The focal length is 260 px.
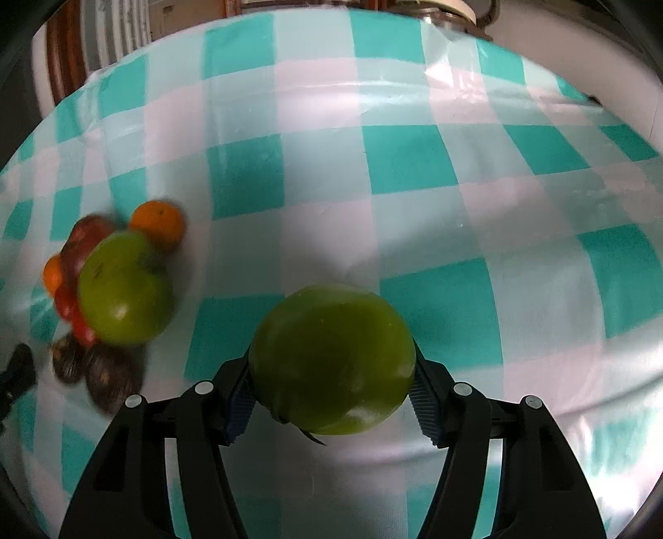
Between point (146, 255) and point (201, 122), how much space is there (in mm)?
111

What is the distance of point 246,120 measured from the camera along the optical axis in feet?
0.502

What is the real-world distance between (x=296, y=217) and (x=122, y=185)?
0.164 metres

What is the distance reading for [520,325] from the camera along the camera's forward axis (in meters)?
0.088

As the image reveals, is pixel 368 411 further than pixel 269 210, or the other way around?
pixel 269 210

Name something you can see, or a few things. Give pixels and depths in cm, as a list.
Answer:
- round green fruit [332,359]: 7.4 cm

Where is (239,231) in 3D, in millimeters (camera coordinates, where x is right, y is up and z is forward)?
(-64, 30, 166)

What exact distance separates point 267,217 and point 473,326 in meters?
0.139

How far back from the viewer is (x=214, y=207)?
0.561 feet

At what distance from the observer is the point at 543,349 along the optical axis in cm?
8.1

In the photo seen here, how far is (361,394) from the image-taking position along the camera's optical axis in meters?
0.073

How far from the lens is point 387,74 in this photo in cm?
14.5

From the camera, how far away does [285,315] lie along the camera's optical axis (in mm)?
84

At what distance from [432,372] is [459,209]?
0.299 feet

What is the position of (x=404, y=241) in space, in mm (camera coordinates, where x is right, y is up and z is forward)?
(38, 18, 133)

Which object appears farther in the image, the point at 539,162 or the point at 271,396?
the point at 539,162

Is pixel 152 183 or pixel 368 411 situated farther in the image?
pixel 152 183

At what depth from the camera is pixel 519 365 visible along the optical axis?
0.288 ft
